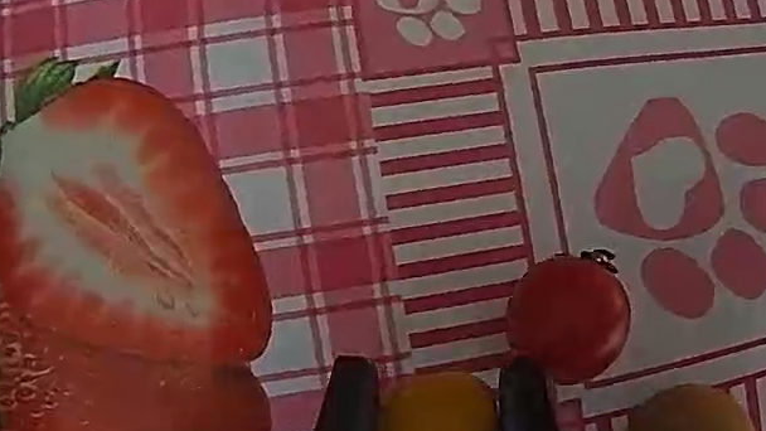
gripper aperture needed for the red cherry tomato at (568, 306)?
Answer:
Roughly 2.1 cm
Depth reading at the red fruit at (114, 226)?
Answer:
Roughly 13.2 cm
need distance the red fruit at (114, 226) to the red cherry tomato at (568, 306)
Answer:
Roughly 8.2 cm
